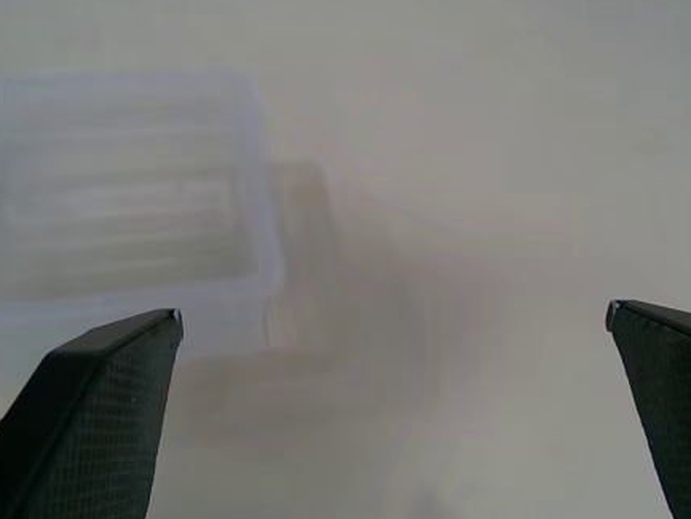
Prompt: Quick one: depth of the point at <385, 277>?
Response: 246 mm

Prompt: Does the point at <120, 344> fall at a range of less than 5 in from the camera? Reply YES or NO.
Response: YES

